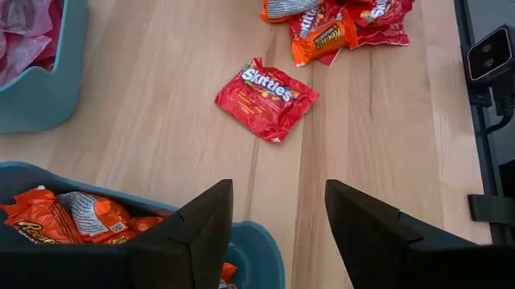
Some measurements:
the orange candy packet at (40, 219) vs the pink packet at (26, 20) farther ... The pink packet
the red pack at (265, 99) est. width ... 3 inches
